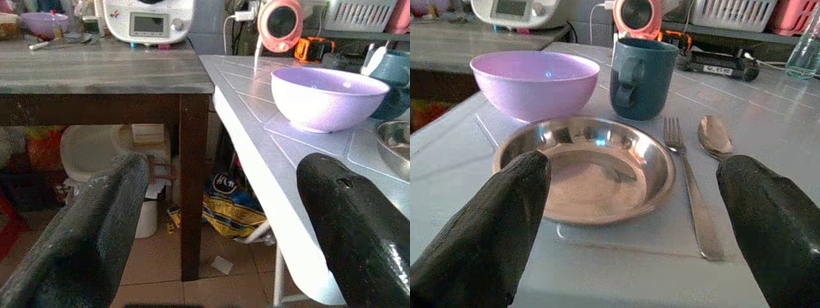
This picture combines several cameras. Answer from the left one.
How far away does the spot at column 196, row 57 sit from the point where this was shot?
71.3 centimeters
How far away does the bowl near column 327, row 96 sit from the point where this was shot?
27.4 centimeters
How far away does the spot at column 236, row 147 sit from the point where this was shot?
35.4 centimeters
How far away does the spot at column 218, row 175 sit from the point where this was shot?
101.9 centimeters
How far away does the spot at column 172, row 219 sit from the point where this was shot?
105.7 centimeters
